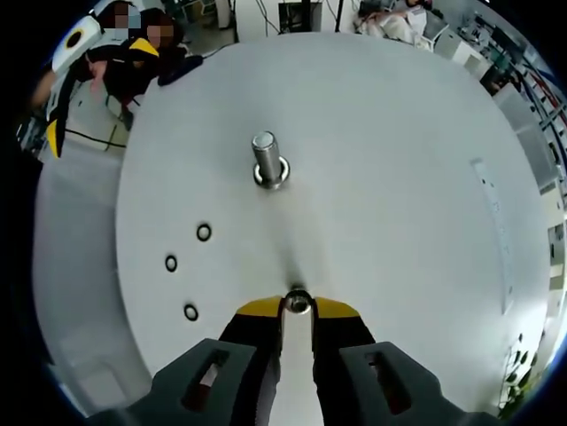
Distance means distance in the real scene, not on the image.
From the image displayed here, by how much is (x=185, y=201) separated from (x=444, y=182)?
0.32 m

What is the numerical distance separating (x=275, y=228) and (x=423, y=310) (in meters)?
0.18

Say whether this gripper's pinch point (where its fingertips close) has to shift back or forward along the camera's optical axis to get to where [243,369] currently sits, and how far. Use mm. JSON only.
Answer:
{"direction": "back", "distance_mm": 78}

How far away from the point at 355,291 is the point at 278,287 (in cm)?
7.2

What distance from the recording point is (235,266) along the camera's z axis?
0.550 ft

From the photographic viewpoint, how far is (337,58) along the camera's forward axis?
0.835 feet

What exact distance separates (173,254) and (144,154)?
16.7 centimetres

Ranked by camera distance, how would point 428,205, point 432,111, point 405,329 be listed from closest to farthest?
point 405,329 → point 428,205 → point 432,111

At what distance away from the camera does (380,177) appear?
18.6cm

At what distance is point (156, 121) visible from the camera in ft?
0.75

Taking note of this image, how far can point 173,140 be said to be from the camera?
8.34 inches

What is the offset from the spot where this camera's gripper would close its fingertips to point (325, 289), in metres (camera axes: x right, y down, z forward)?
(0.028, 0.004, 0.034)

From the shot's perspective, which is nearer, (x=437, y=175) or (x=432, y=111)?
(x=437, y=175)

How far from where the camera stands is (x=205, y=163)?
0.649 feet

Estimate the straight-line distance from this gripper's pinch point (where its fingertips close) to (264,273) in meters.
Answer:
0.05

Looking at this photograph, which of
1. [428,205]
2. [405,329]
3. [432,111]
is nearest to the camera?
[405,329]

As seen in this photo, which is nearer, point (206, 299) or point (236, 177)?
point (206, 299)

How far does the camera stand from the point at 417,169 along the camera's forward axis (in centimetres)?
18.9

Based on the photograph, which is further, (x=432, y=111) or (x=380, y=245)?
(x=432, y=111)

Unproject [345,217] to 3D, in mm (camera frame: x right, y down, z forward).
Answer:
(53, 1, 176)

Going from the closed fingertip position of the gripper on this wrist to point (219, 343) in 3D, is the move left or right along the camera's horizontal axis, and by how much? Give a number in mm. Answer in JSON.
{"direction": "left", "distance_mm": 33}

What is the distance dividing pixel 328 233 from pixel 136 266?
0.750 feet

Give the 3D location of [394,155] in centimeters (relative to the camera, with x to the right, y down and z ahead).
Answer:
(12.6, -7.4, 19.4)

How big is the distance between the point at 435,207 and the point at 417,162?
60 mm

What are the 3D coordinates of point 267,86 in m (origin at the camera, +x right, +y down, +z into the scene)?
(-0.032, -0.193, 0.230)

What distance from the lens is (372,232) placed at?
17.2 cm

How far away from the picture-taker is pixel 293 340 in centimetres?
14.8
